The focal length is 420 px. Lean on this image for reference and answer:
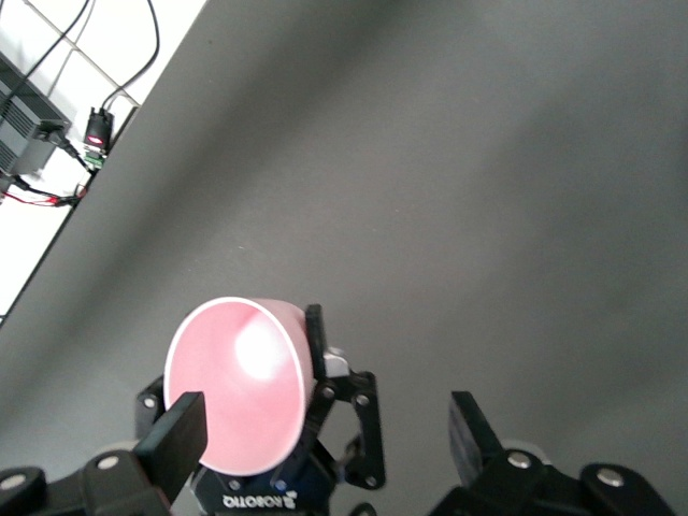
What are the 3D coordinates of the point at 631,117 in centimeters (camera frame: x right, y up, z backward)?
(33.7, 16.8, -48.9)

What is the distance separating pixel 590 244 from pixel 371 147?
315mm

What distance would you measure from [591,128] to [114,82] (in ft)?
2.16

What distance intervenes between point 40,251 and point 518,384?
2.727 feet

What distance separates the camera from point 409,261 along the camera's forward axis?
0.60 meters

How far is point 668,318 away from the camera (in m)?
0.55

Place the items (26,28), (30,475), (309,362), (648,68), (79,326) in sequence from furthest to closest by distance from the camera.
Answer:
(79,326), (26,28), (648,68), (309,362), (30,475)

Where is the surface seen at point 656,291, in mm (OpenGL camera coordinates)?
(408, -43, -544)

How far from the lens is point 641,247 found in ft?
1.74

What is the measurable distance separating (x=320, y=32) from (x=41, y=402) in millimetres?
886

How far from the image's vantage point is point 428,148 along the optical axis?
0.54 meters

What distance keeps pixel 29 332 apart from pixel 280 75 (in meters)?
0.69

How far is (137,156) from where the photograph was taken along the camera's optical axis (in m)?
0.63

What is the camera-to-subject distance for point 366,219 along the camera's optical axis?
1.935ft

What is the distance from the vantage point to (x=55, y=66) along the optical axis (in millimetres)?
616

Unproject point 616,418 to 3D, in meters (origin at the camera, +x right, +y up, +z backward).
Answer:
(0.399, -0.236, -0.610)

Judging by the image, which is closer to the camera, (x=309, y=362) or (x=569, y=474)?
(x=309, y=362)

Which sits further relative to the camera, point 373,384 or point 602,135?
point 602,135

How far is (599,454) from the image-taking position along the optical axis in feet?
2.08

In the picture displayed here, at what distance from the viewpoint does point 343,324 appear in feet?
2.12

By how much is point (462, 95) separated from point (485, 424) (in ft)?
1.57

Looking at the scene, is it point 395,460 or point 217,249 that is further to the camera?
point 395,460

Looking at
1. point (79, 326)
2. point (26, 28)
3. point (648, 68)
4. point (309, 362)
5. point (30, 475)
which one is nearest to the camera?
point (30, 475)
